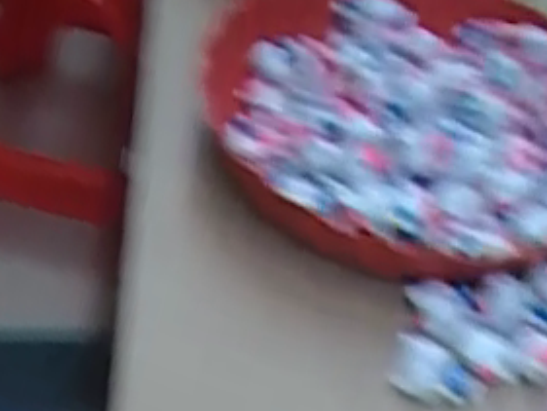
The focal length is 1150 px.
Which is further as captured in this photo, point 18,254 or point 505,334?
point 18,254

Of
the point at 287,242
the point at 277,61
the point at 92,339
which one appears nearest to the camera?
the point at 287,242

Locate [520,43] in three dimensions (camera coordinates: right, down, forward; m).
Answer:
(0.141, -0.092, 0.661)

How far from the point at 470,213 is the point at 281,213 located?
0.307 feet

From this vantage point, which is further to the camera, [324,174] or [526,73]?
[526,73]

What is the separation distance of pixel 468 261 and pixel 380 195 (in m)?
0.052

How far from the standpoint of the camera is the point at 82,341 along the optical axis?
1248 mm

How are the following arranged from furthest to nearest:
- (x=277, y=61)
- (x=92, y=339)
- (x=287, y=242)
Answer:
(x=92, y=339) > (x=277, y=61) > (x=287, y=242)

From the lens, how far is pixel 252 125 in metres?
0.615

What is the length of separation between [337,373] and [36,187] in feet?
2.718

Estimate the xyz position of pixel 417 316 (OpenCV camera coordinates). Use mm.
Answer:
(69, 53, 551)

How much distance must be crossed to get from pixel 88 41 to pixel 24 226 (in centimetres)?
49.3

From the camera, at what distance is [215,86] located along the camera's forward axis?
2.205 ft

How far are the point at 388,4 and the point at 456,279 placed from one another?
192 mm

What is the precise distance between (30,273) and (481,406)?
93.8 centimetres

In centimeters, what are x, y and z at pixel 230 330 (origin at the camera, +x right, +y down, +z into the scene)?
(-2.2, 6.5, 59.7)

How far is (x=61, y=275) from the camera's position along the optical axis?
1333 millimetres

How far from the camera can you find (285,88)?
2.116 feet

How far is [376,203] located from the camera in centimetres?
53.3

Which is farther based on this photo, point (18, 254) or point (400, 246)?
point (18, 254)

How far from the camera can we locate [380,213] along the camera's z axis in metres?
0.528

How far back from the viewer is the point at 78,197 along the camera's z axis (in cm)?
126.9

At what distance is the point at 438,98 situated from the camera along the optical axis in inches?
24.19
